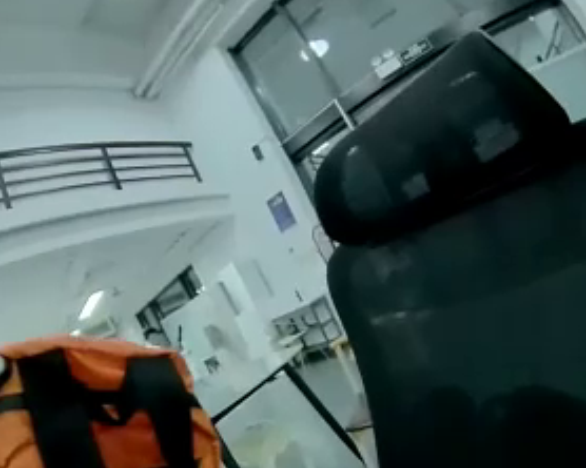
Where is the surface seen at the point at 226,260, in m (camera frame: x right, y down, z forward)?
(-0.992, 0.368, 4.767)

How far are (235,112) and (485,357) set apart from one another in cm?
447.2

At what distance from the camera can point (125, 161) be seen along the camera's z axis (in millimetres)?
3927

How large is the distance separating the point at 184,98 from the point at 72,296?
130.04 inches

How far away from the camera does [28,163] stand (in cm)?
303.6

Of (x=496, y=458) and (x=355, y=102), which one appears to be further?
(x=355, y=102)

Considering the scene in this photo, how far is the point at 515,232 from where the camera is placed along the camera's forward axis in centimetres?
32.2

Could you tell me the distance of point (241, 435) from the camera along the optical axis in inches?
49.54

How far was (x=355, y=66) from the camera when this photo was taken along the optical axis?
3.69m

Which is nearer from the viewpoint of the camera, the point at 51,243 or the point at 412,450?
the point at 412,450

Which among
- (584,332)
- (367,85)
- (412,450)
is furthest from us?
(367,85)

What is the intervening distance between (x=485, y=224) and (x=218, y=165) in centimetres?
451.8

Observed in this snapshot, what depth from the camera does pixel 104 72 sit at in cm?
422.3

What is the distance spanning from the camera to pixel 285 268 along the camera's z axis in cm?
416.9

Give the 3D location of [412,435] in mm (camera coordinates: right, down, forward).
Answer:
(184, 292, 394)

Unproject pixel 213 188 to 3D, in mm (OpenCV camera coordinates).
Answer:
(-1076, -647, 4491)

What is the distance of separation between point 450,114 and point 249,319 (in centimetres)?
401.8

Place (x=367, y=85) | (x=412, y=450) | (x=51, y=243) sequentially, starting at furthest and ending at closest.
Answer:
1. (x=367, y=85)
2. (x=51, y=243)
3. (x=412, y=450)

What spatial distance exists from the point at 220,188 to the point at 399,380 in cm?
439.7

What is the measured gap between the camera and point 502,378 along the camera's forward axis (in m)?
0.31

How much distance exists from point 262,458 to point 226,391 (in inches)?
14.14

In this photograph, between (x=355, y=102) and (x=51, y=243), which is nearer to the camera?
(x=51, y=243)

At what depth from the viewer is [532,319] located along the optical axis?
29.5cm
